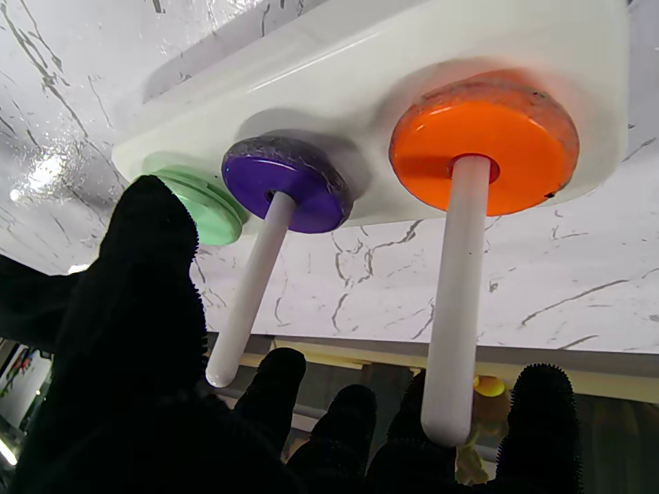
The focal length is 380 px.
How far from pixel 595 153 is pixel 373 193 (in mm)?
72

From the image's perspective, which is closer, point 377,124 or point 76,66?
point 377,124

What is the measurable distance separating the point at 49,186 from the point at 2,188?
8.5 centimetres

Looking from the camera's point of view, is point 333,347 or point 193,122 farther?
point 333,347

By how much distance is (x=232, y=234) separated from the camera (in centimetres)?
19.8

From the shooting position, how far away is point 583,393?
0.498 metres

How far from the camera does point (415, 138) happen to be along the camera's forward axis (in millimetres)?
106

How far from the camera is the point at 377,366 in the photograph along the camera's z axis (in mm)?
701

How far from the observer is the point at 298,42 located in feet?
0.383

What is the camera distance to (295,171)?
0.133m

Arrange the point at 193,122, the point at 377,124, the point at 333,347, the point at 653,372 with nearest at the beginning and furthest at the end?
the point at 377,124
the point at 193,122
the point at 653,372
the point at 333,347

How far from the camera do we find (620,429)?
18.19 inches

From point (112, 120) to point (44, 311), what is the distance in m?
0.146

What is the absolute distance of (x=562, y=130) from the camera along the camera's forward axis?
96 millimetres

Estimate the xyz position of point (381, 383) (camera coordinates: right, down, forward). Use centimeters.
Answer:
(9.4, 24.9, 67.8)

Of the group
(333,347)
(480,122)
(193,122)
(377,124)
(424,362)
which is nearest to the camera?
(480,122)

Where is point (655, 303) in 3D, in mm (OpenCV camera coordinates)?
(195, 34, 227)

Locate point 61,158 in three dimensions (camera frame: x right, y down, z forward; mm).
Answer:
(-204, -67, 279)

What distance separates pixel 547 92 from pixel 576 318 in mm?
228

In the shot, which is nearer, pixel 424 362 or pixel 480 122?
pixel 480 122

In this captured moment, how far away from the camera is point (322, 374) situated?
0.765m

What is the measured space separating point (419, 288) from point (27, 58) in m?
0.288

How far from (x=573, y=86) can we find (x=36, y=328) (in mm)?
330
